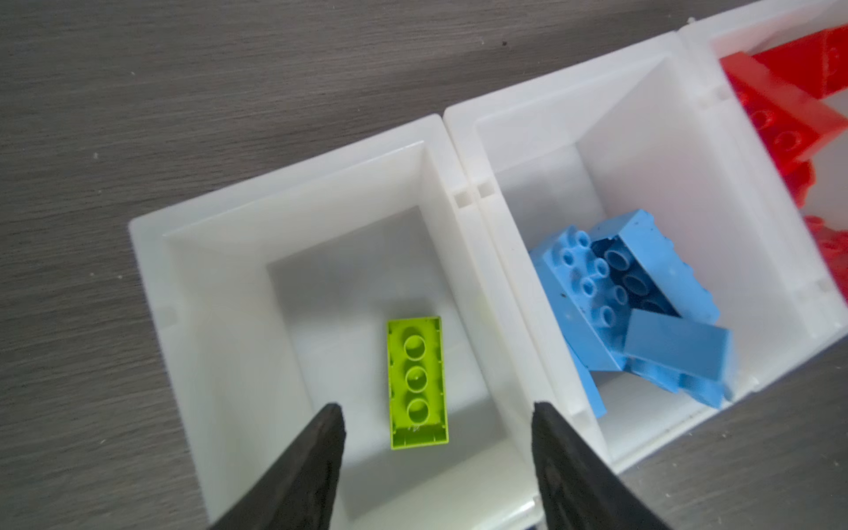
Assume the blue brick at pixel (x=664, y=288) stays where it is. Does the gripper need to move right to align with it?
Yep
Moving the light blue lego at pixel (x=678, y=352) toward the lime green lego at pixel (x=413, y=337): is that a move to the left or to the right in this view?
left
